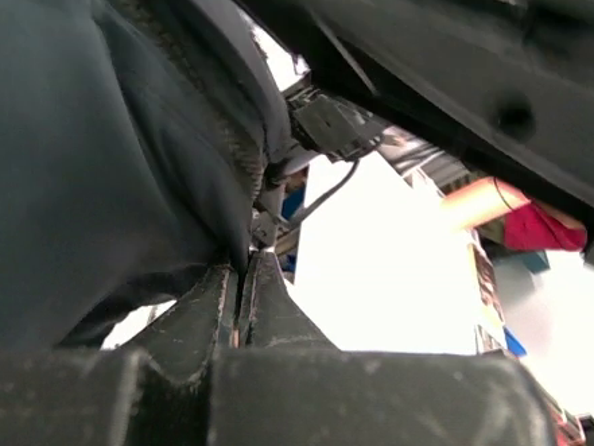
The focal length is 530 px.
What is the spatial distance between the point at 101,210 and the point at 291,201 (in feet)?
1.526

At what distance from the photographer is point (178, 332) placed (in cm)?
8.8

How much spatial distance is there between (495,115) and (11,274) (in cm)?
9.7

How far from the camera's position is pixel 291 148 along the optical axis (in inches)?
19.24

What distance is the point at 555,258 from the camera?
2.622 m

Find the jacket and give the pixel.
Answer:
(8,144)

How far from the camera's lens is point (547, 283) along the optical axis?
101.47 inches

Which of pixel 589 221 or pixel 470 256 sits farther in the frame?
pixel 470 256

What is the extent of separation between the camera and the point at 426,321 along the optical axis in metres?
0.690

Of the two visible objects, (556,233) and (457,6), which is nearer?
(457,6)

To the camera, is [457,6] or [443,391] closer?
[443,391]

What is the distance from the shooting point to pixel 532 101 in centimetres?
9.5

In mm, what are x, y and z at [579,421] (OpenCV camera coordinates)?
(468, 328, 909)

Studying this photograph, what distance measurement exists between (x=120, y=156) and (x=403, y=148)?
750 mm

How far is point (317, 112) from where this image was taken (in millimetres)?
439

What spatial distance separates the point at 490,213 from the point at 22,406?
2.974ft

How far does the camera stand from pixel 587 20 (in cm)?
9.0

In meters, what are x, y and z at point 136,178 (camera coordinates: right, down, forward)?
(-0.035, -0.010, 0.113)

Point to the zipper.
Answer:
(202, 93)
